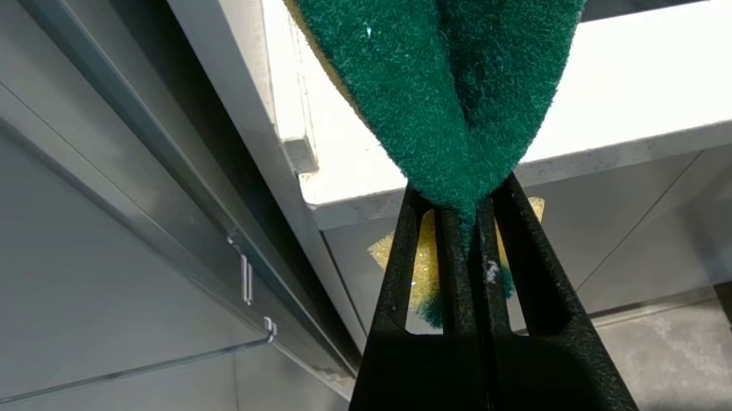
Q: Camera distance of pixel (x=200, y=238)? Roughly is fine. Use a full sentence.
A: Seen from the camera, pixel (x=200, y=238) lies at a depth of 31 cm.
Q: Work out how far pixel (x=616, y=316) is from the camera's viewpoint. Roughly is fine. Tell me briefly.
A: The camera's distance to pixel (x=616, y=316) comes out to 113 cm.
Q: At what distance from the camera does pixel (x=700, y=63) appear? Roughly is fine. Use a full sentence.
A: In this image, the depth of pixel (x=700, y=63) is roughly 37 cm.
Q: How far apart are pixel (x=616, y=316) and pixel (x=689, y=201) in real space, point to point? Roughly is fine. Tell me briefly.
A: The estimated distance from pixel (x=689, y=201) to pixel (x=616, y=316) is 66 cm.
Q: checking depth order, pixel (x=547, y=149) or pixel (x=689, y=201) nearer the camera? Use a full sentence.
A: Comparing pixel (x=547, y=149) and pixel (x=689, y=201), the smaller distance from the camera belongs to pixel (x=547, y=149).
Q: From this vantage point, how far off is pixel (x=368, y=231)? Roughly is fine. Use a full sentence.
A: Relative to the camera, pixel (x=368, y=231) sits at a depth of 42 cm.
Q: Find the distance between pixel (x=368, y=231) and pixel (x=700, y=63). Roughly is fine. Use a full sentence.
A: Pixel (x=700, y=63) lies at a distance from pixel (x=368, y=231) of about 26 cm.
